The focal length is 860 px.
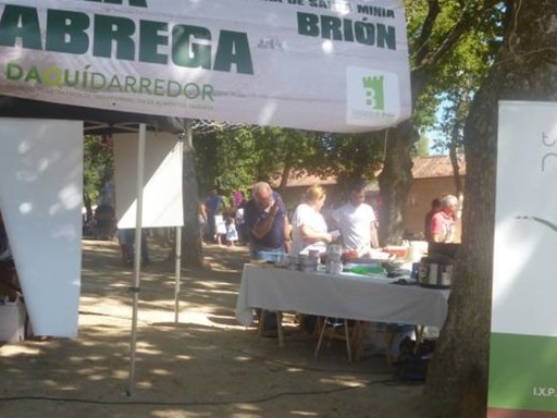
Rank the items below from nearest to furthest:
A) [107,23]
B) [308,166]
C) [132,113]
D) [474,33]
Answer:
[107,23], [132,113], [474,33], [308,166]

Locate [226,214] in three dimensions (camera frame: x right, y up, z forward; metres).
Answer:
(-1.89, -0.22, 31.64)

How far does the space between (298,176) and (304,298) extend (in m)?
44.4

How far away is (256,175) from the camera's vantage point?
1977 inches

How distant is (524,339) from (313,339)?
4.61 m

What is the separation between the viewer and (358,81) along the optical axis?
6249 mm

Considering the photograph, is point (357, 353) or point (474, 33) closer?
point (357, 353)

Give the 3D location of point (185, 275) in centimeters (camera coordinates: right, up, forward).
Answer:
(-165, -119, 1533)

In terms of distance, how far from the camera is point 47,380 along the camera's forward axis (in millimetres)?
6771

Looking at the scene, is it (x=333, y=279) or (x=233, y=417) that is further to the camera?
(x=333, y=279)

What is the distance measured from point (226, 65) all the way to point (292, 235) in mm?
4135

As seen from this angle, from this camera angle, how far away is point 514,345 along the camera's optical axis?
187 inches

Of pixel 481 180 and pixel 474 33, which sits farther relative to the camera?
pixel 474 33

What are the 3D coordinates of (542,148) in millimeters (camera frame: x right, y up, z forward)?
(1435, 328, 4706)

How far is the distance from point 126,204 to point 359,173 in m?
26.2

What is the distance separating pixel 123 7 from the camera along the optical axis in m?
5.98

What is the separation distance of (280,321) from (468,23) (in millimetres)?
9312

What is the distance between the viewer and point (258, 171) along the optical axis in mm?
48705

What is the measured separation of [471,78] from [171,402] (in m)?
22.2

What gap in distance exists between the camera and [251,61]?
19.7 feet

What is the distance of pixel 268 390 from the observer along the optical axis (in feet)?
22.5

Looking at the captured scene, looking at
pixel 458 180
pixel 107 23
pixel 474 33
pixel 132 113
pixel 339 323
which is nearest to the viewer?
pixel 107 23

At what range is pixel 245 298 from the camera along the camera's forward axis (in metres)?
8.79
